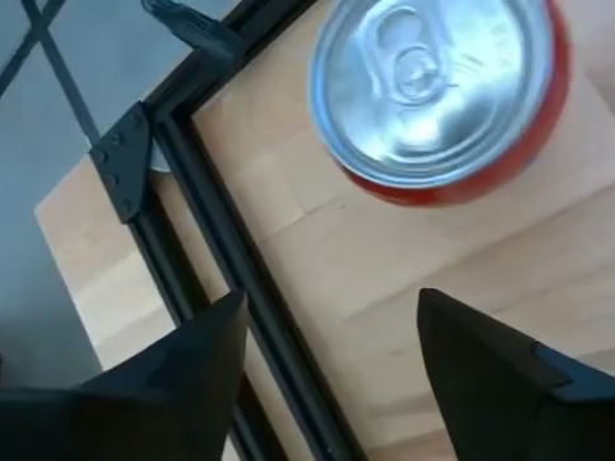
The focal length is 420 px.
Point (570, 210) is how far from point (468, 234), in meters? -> about 0.044 meters
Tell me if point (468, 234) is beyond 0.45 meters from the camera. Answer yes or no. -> no
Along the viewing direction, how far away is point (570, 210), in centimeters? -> about 18.8 centimeters
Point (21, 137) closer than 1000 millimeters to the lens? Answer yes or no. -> no
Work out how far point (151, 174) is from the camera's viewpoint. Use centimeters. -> about 27.6 centimeters
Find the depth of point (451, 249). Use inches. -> about 8.3 inches
